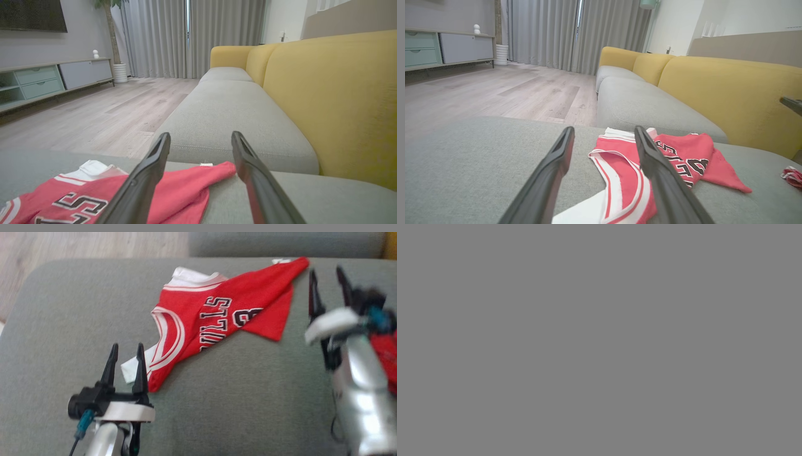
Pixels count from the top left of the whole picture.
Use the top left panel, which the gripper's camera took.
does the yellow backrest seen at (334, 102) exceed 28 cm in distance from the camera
yes
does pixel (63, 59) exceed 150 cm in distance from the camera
yes
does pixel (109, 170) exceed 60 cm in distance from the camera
no
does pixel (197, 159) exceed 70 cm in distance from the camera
no
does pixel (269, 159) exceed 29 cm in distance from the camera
yes
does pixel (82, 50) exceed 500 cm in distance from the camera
no
